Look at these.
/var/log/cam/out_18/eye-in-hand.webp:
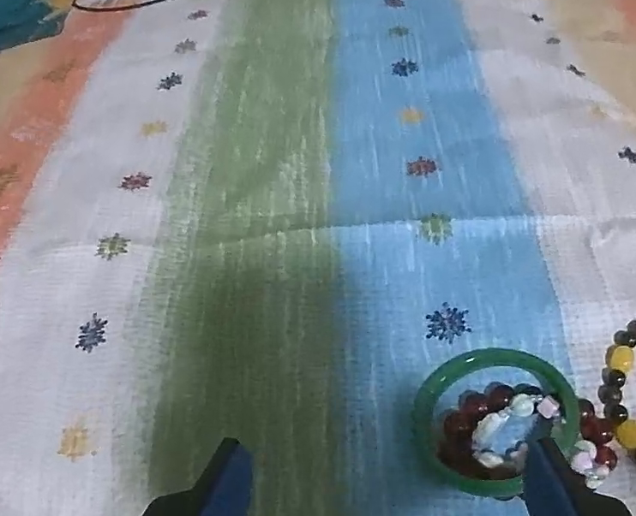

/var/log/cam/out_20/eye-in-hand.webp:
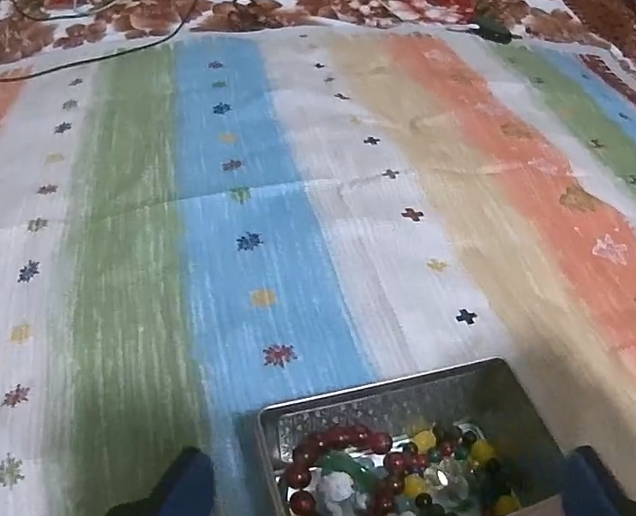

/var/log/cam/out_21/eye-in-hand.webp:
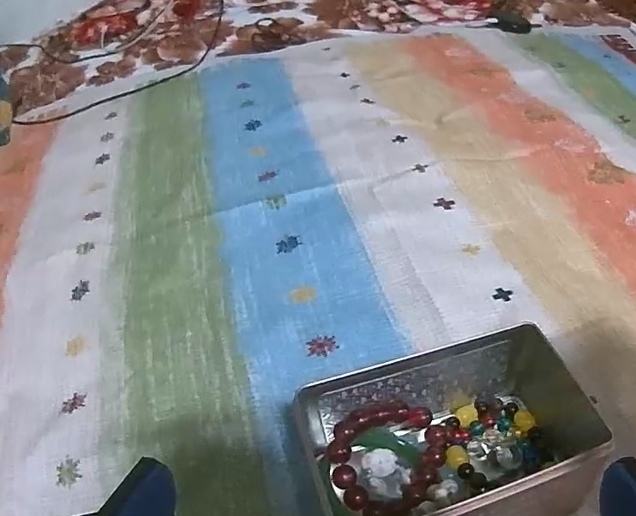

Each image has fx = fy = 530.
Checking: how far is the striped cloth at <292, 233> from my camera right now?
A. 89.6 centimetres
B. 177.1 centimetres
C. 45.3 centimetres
C.
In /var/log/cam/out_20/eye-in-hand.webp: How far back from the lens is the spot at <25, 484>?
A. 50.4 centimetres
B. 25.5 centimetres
B.
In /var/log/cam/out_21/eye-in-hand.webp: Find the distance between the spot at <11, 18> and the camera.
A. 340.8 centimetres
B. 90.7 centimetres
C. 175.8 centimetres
B.
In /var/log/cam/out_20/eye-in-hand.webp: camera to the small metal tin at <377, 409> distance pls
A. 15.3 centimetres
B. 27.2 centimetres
B.
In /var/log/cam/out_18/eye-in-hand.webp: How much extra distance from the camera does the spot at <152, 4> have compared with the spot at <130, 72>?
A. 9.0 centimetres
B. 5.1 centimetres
A.
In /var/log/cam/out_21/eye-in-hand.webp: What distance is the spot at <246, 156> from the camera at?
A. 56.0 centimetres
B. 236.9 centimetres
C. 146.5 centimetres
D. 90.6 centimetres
A.
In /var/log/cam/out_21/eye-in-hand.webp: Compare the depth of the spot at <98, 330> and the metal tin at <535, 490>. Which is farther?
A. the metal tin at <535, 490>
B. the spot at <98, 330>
B.
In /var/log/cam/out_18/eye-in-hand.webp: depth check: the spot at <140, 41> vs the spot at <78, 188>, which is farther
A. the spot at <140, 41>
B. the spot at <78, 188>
A.
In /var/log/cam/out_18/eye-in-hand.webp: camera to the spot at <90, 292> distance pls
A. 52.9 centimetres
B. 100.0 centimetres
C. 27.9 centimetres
C.
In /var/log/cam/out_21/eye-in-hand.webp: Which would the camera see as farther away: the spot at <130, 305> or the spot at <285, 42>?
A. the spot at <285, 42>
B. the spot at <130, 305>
A.
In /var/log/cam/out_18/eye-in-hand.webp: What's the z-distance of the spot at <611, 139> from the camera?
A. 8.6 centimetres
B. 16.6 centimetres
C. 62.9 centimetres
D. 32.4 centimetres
D.
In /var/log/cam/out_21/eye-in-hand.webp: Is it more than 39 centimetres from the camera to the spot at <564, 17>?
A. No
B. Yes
B.
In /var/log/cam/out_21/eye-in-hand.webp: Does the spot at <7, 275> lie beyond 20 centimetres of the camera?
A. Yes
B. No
A.
